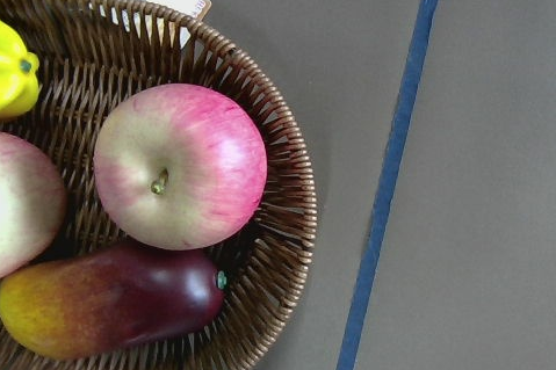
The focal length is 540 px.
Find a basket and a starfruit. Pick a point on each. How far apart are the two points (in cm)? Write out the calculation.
Basket: at (103, 48), depth ≈ 30.2 cm
Starfruit: at (2, 65), depth ≈ 26.9 cm
Difference in the image plane ≈ 4.0 cm
Depth difference = 30.2 - 26.9 = 3.3 cm
Total distance = sqrt(difference in the image plane^2 + depth difference^2) = sqrt(4.0^2 + 3.3^2) = 5.2 cm
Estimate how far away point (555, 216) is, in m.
0.32
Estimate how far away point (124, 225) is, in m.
0.25
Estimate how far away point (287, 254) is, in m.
0.29
